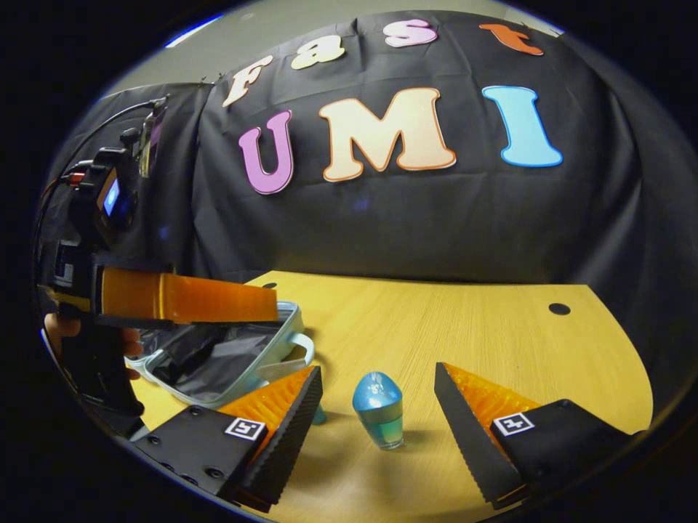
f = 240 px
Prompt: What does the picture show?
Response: A gripper with orange fingers faces a small blue bottle on a wooden table, with an open case and a second gripper to the left and colourful letters on a black curtain behind.

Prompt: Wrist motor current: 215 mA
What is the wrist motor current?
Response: 215 mA

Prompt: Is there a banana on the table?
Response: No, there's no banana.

Prompt: Need the camera-distance difference: the surface at (205,192) minus the suitcase at (233,359). Use centimetres.
Response: approx. 49.1 cm

Prompt: In the actual world, the suitcase at (233,359) is how far from the surface at (318,426) (centimetres)?
Response: approx. 24.0 cm

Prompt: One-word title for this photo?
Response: Robotics

